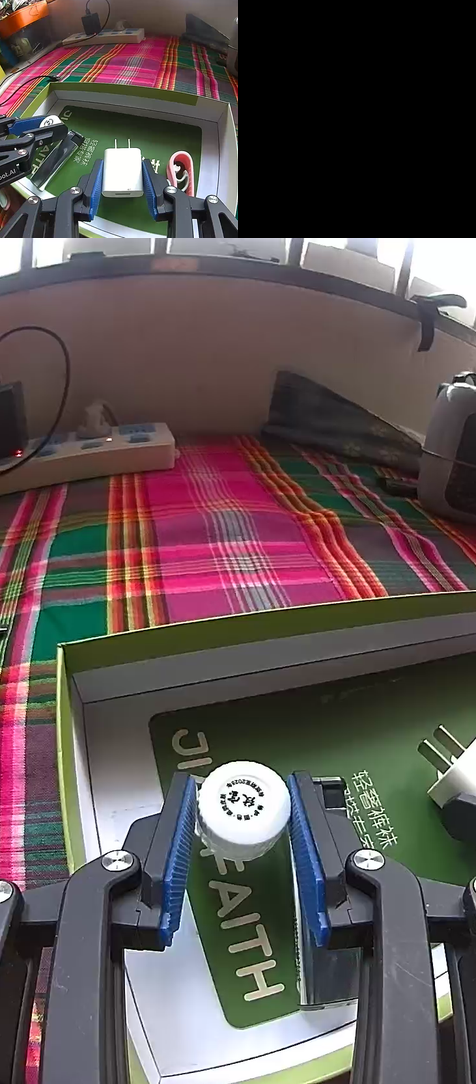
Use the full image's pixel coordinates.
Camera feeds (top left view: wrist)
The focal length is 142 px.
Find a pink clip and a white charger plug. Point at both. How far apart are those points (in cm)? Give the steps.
Pink clip: pixel (182, 169), depth ~ 11.2 cm
White charger plug: pixel (122, 172), depth ~ 10.9 cm
Difference in the image plane ~ 5.2 cm
Depth difference = 11.2 - 10.9 = 0.3 cm
Straight-line distance = sqrt(difference in the image plane**2 + depth difference**2) = sqrt(5.2**2 + 0.3**2) = 5.2 cm
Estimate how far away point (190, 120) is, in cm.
15.1
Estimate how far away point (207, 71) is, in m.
0.221
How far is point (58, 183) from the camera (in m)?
0.130
